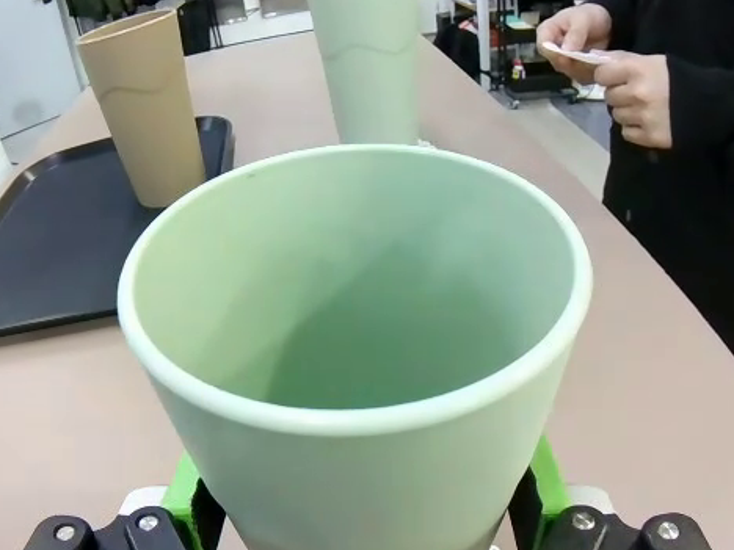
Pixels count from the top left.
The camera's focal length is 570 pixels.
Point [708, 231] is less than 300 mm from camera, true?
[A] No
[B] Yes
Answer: A
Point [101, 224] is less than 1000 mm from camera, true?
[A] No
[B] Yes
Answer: B
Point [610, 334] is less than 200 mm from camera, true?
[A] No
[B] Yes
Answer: A
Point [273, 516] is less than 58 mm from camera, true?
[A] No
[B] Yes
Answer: A
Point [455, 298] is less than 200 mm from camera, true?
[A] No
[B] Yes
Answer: B
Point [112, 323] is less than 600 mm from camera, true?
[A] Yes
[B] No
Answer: A
